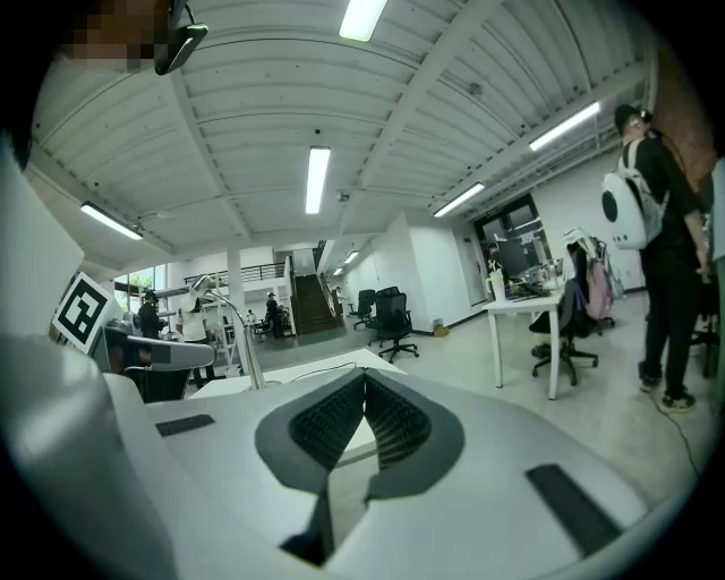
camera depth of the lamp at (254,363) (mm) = 456
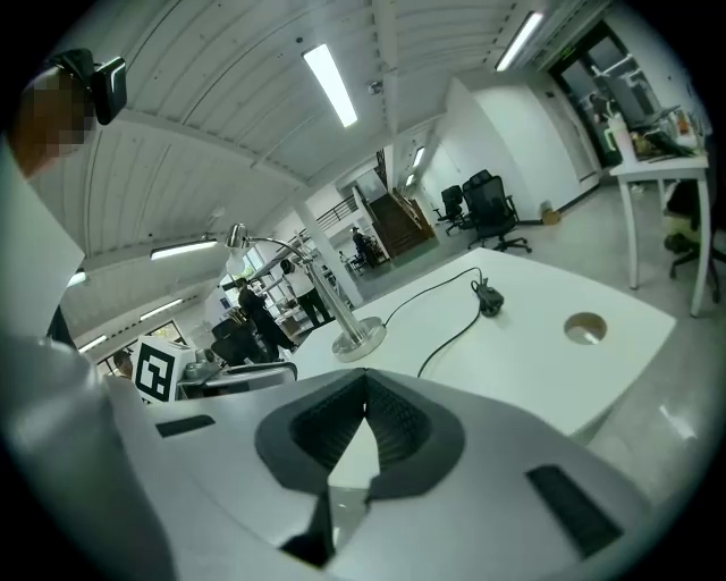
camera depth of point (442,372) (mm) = 220
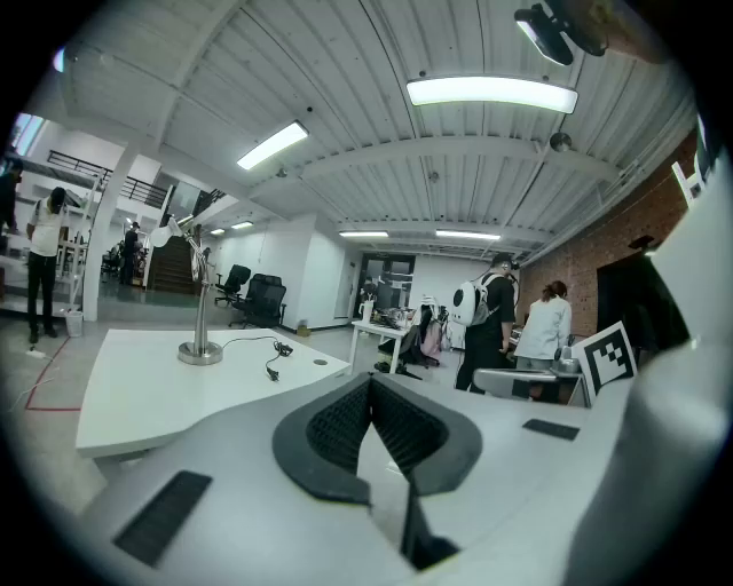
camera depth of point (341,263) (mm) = 4929
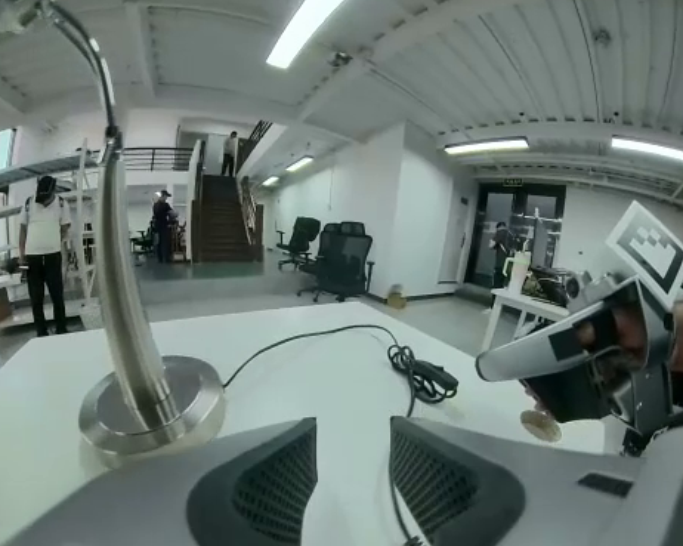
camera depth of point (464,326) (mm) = 2760
